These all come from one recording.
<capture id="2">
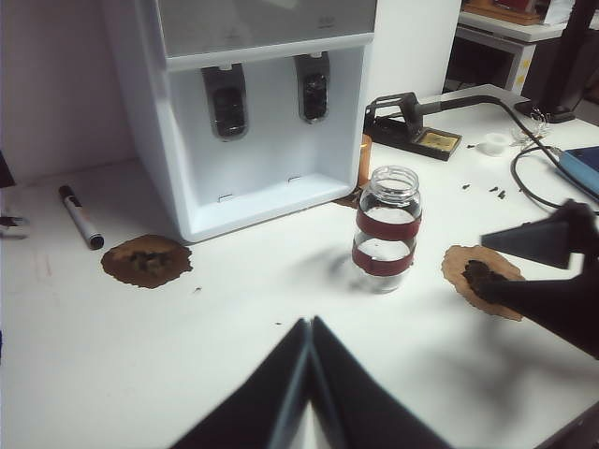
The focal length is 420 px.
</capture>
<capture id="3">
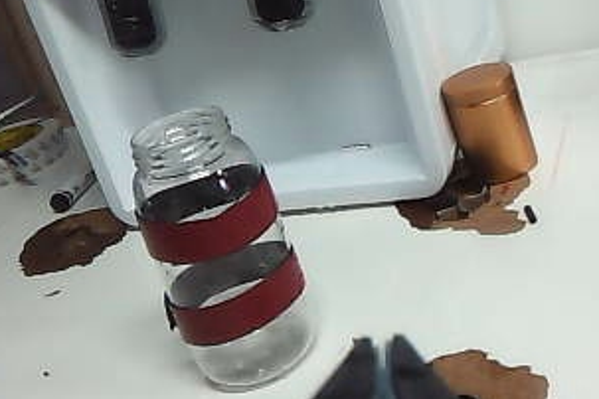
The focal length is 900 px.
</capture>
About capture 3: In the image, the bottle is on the left.
